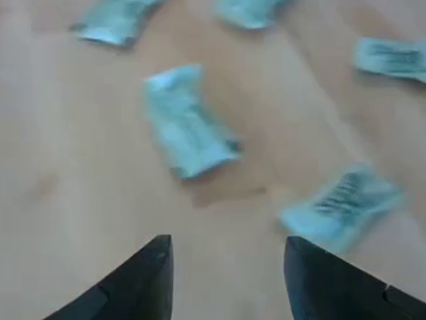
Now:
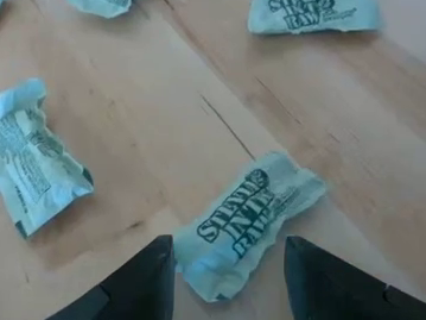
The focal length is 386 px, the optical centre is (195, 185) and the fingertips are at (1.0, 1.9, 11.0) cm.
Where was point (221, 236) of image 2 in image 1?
[330, 213]
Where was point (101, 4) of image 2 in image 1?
[242, 15]
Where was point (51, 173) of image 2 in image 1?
[206, 137]
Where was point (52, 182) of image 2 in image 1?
[207, 144]
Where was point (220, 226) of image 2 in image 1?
[330, 206]
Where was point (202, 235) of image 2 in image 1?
[315, 210]
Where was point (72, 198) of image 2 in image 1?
[219, 159]
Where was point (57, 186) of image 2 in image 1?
[208, 147]
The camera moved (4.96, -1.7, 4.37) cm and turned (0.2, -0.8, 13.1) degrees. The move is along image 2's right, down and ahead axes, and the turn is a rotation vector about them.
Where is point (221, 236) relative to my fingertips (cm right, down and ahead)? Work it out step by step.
In image 1: (330, 213)
Lens distortion: small
Corrected for the turn = (330, 213) rotated by (-0.2, 0.8, -13.1) degrees = (339, 182)
Disparity in x = 339 - 221 = 118 px
Pixels from centre = 339 - 195 = 144 px
Depth = (focal length × move right - pixels from centre × move ahead) / disparity = (386 × 4.96 - 144 × 4.37) / 118 = (1914.56 - 629.28) / 118 = 1285.28 / 118 = 10.9 cm
Right of the camera = (x - centre x) × depth / focal length = (221 - 195) × 10.9 / 386 = 0.7 cm
Down from the camera = (y - centre y) × depth / focal length = (236 - 185) × 10.9 / 386 = 1.4 cm
Offset = (right, down, depth) - fingertips = (0.7, 1.4, 10.9) - (1.0, 1.9, 11.0) = (-0.3, -0.5, -0.1) cm
Between the fingers? yes
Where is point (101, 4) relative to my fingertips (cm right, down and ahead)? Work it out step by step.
In image 1: (242, 15)
Lens distortion: small
Corrected for the turn = (242, 15) rotated by (-0.2, 0.8, -13.1) degrees = (208, 10)
Disparity in x = 208 - 101 = 107 px
Pixels from centre = 208 - 195 = 13 px
Depth = (focal length × move right - pixels from centre × move ahead) / disparity = (386 × 4.96 - 13 × 4.37) / 107 = (1914.56 - 56.81) / 107 = 1857.75 / 107 = 17.4 cm
Right of the camera = (x - centre x) × depth / focal length = (101 - 195) × 17.4 / 386 = -4.2 cm
Down from the camera = (y - centre y) × depth / focal length = (4 - 185) × 17.4 / 386 = -8.2 cm
Offset = (right, down, depth) - fingertips = (-4.2, -8.2, 17.4) - (1.0, 1.9, 11.0) = (-5.2, -10.1, 6.4) cm
Between the fingers? no
